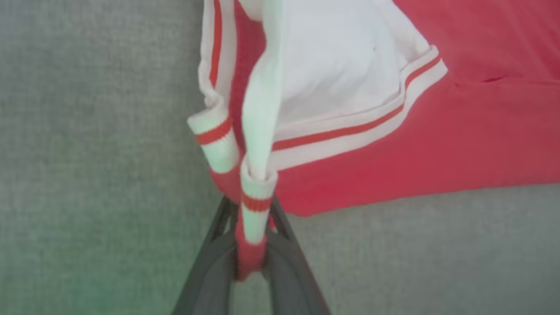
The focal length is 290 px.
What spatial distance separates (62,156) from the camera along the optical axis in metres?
0.10

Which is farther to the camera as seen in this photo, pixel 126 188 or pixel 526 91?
pixel 526 91

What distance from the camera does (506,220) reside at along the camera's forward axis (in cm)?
19.1

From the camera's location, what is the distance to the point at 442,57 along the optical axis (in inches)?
7.30

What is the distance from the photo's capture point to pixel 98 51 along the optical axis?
0.11m

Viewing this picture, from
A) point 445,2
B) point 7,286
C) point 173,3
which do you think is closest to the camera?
point 7,286

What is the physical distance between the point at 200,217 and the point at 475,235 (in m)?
0.16

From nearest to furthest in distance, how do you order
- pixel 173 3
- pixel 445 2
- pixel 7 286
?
pixel 7 286, pixel 173 3, pixel 445 2

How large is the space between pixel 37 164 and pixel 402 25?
0.635 feet

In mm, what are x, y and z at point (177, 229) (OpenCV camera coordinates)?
(-41, 29, 111)

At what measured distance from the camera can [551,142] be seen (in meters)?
0.22

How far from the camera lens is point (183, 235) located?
0.11 m

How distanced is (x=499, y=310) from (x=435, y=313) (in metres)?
0.06

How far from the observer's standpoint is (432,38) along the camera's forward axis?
0.619ft

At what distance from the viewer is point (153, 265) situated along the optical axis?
106mm

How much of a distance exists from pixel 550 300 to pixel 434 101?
166mm

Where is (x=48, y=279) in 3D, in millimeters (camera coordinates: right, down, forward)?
(-81, 43, 92)

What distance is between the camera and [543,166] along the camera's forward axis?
21.3 centimetres

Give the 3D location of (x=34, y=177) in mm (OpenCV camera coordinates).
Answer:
(-90, 8, 95)

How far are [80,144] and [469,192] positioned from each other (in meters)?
0.21

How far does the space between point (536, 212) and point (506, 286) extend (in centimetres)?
6.0

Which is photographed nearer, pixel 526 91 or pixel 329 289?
pixel 329 289

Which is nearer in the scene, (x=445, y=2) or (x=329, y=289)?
(x=329, y=289)
